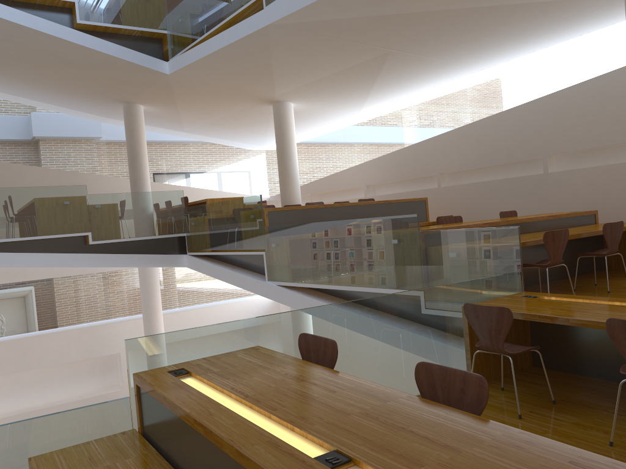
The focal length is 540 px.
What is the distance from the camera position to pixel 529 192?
8.53 metres

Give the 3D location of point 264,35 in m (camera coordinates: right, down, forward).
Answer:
(-0.66, -2.71, 7.39)

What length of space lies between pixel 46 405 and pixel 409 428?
12946 mm

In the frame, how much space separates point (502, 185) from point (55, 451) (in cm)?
785

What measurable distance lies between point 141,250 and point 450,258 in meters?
6.13

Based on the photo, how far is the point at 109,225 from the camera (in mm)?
8920

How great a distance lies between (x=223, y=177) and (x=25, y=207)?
7.22 meters

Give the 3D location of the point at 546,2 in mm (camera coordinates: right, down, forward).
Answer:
(2802, -2795, 6513)

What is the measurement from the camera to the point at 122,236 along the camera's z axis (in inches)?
355

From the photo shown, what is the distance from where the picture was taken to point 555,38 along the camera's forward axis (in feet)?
25.3

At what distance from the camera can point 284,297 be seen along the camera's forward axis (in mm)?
7246

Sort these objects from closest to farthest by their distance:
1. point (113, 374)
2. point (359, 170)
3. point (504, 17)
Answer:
1. point (504, 17)
2. point (359, 170)
3. point (113, 374)

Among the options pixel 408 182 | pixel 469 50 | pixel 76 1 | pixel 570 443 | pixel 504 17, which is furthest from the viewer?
pixel 408 182

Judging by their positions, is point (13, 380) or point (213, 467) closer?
point (213, 467)

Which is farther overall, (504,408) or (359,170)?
(359,170)

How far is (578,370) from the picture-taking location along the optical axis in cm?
411

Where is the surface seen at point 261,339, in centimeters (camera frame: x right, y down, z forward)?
(-32, 66, 337)

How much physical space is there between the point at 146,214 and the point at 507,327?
718 cm

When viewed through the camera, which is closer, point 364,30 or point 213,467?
point 213,467

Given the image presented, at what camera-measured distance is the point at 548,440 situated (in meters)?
1.66

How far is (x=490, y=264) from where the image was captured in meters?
4.72

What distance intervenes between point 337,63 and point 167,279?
7.99 meters

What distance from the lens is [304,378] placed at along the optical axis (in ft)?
8.34
